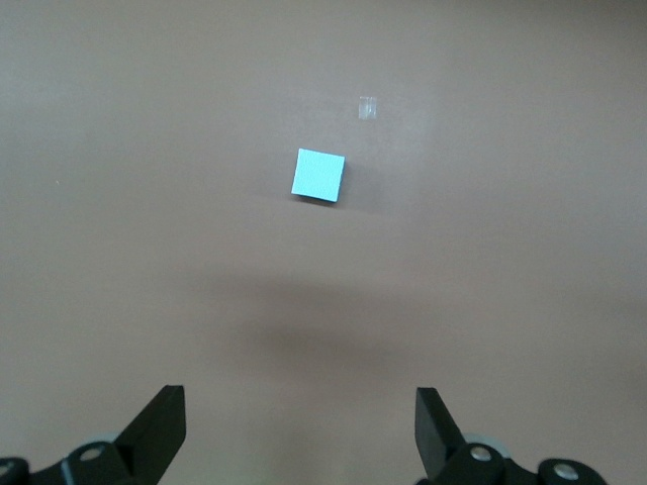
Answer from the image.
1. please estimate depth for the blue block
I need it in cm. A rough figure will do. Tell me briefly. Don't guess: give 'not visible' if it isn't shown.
Roughly 53 cm from the viewpoint.
